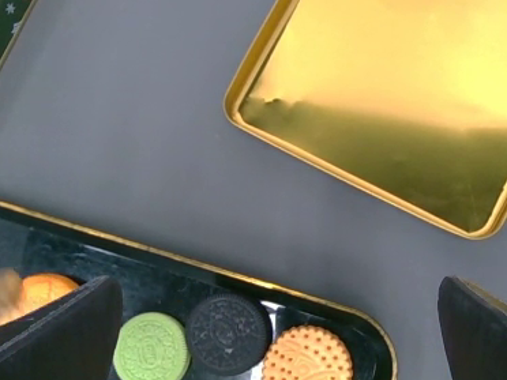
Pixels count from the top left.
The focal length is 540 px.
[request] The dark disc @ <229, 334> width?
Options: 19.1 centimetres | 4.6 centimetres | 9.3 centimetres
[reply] 4.6 centimetres
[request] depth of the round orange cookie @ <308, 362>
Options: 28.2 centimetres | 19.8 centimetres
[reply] 28.2 centimetres
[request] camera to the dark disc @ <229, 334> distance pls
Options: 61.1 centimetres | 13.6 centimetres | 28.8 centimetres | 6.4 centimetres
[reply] 28.8 centimetres
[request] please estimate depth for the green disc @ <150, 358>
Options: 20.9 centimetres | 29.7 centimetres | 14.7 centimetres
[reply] 29.7 centimetres
